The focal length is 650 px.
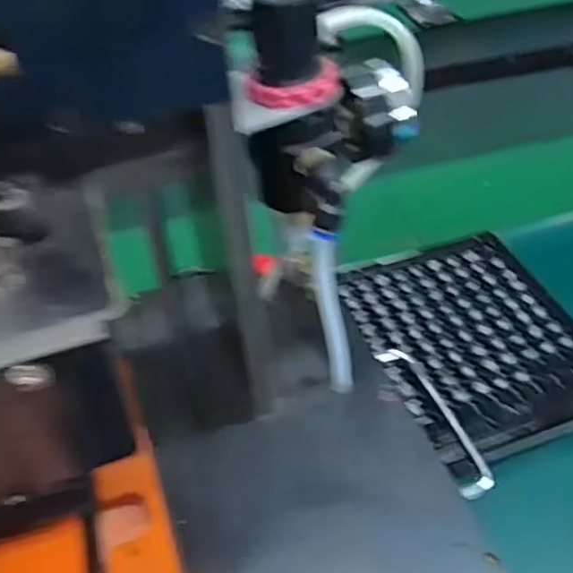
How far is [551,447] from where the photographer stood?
427 mm

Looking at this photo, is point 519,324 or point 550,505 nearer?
point 550,505

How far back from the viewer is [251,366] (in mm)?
286

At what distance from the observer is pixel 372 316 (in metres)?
0.461

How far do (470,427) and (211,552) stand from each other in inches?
7.56

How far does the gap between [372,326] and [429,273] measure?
0.069 meters

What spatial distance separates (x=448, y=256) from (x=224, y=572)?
1.019 ft

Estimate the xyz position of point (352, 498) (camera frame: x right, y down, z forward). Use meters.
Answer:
(0.028, 0.089, 0.278)

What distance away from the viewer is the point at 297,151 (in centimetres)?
25.3

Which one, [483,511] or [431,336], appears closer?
[483,511]

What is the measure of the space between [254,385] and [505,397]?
19.1 centimetres

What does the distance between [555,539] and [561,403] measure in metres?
0.079

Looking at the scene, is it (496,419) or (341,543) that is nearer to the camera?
(341,543)

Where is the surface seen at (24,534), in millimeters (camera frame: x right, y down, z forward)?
(-106, 101, 270)

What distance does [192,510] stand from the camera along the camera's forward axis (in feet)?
0.921

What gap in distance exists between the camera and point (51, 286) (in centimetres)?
17.3

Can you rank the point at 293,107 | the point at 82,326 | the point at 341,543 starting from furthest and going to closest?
the point at 341,543
the point at 293,107
the point at 82,326

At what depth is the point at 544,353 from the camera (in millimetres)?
430

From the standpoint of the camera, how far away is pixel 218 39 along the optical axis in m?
0.188

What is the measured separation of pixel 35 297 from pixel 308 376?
0.176 metres

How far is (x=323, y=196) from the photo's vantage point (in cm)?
25.3

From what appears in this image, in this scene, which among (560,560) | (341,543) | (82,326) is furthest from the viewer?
(560,560)

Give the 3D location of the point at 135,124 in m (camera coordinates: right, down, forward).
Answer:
(-0.053, -0.057, 0.228)
